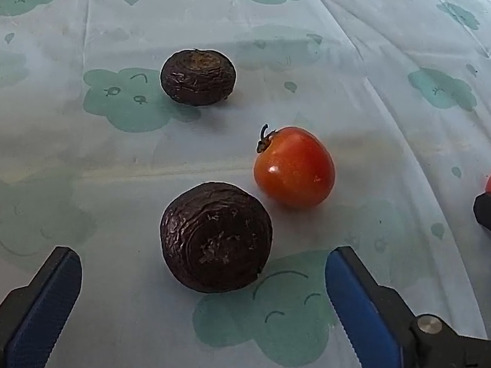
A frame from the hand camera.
Q1. If you crop this photo a little at a time from the top edge, which of the red tomato at (x=293, y=169) or the dark brown wrinkled fruit at (x=214, y=228) gets cut off first?
A1. The red tomato

Q2. If paper is unrolled rightward across the image from beyond both, which of the dark brown wrinkled fruit at (x=214, y=228) or the red tomato at (x=293, y=169) vanishes under it first?
A2. The dark brown wrinkled fruit

Q3. Which way in the image should the dark brown wrinkled fruit at (x=214, y=228) be dragged so it ends up nearer the red tomato at (x=293, y=169), left or right?
A3. Right

